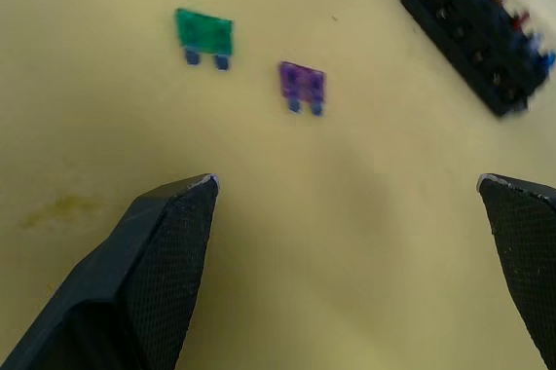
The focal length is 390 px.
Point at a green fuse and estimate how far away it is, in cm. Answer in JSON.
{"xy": [205, 33], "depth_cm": 12.8}
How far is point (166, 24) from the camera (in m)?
0.130
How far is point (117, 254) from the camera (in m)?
0.061
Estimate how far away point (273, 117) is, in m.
0.137
